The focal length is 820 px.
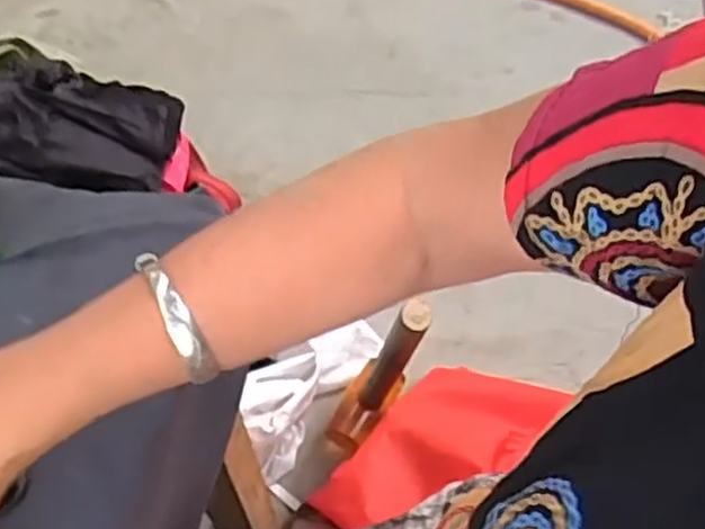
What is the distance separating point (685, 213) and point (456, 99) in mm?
1078

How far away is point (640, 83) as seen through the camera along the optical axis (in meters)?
0.286

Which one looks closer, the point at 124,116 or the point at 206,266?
the point at 206,266

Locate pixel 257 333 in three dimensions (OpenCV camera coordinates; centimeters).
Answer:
(-4.2, 3.2, 36.7)

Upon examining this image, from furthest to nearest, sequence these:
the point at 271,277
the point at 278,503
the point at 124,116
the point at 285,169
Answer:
the point at 285,169 > the point at 124,116 > the point at 278,503 > the point at 271,277

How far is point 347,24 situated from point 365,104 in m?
0.246

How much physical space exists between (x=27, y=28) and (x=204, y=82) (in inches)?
13.13

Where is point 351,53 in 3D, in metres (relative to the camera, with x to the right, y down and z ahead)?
(0.002, -0.355, 1.450)

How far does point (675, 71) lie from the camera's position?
27.4 cm

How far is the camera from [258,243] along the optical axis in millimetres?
355

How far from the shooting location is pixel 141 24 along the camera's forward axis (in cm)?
148.5

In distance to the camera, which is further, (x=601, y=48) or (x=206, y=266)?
(x=601, y=48)

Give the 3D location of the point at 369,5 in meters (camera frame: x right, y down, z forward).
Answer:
(0.034, -0.455, 1.515)

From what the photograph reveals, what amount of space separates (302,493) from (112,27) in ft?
3.040

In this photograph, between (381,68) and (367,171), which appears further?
(381,68)

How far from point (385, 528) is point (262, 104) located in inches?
38.36

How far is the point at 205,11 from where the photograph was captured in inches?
60.96

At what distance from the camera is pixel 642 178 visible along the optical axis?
0.279 meters

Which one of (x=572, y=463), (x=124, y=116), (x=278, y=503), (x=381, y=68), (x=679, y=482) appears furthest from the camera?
(x=381, y=68)

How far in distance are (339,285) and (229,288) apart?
0.051m

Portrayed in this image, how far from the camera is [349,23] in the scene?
1.537m

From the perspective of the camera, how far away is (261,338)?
0.370 metres

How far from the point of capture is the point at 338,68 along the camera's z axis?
1422 mm
